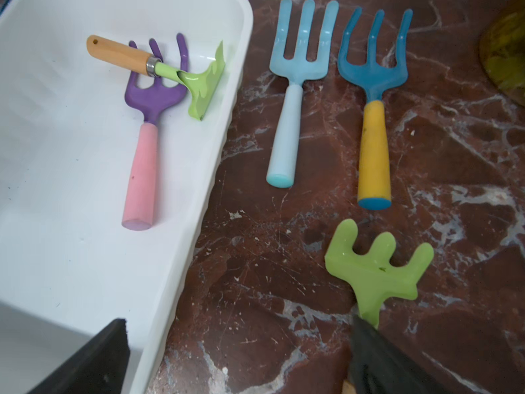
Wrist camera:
[request] How would you describe where the yellow handle near (374, 185) is, relative to the fingers, on all three gripper axes (cm)? Reply in plain English.
[reply] Head 11.7 centimetres to the right, 1.2 centimetres up and 11.6 centimetres forward.
[request] What's the left-right, up-down, front-back correction to get the jaws on the light-blue hand fork near (296, 69) (cm)? Reply in plain English.
[reply] It's 6.4 centimetres to the right, 9.7 centimetres up and 22.4 centimetres forward.
[request] 10 centimetres forward along the gripper axis — would that still leave it short of the blue hand fork near (376, 77)?
[reply] Yes.
[request] Gripper-to-blue hand fork near (376, 77) alignment offset, please. Report lengths in cm. Reply in plain English.
[reply] Adjust 14.7 centimetres to the right and 8.9 centimetres up.
